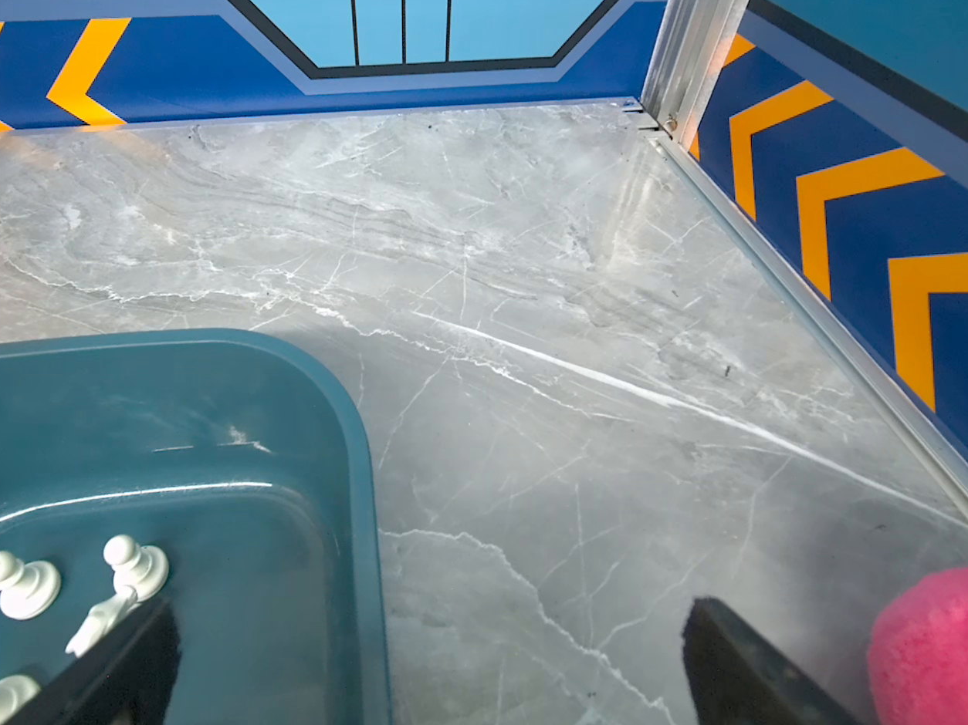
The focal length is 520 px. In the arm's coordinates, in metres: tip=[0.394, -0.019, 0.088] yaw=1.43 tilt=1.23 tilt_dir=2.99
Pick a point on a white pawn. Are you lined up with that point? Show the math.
White pawn: at (25, 585)
Going straight down, the gripper lands at: (419, 713)
Error right in the picture ≈ -0.121 m
Error up in the picture ≈ 0.030 m
Picture right, in the arm's axes = (cos(yaw), sin(yaw)) = (cos(1.43), sin(1.43)) = (0.140, 0.990)
Picture up, in the arm's axes = (-sin(yaw), cos(yaw)) = (-0.990, 0.140)
Move = error right × picture right + error up × picture up = -0.121 × (0.140, 0.990) + 0.030 × (-0.990, 0.140) = (-0.047, -0.116) m
Goal = tip + move = (0.394, -0.019) + (-0.047, -0.116) = (0.347, -0.135) m
Distance to move = √((-0.047)² + (-0.116)²) = 0.125 m
Lined up (within 0.02 m)? 0.125 ≥ 0.02, so no
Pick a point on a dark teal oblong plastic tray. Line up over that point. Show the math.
Dark teal oblong plastic tray: at (191, 441)
Going straight down, the gripper lands at: (419, 713)
Error right in the picture ≈ -0.079 m
Error up in the picture ≈ 0.070 m
Picture right, in the arm's axes = (cos(yaw), sin(yaw)) = (cos(1.43), sin(1.43)) = (0.140, 0.990)
Picture up, in the arm's axes = (-sin(yaw), cos(yaw)) = (-0.990, 0.140)
Move = error right × picture right + error up × picture up = -0.079 × (0.140, 0.990) + 0.070 × (-0.990, 0.140) = (-0.080, -0.068) m
Goal = tip + move = (0.394, -0.019) + (-0.080, -0.068) = (0.314, -0.087) m
Distance to move = √((-0.080)² + (-0.068)²) = 0.105 m
Lined up before moving (within 0.02 m)? 0.105 ≥ 0.02, so no
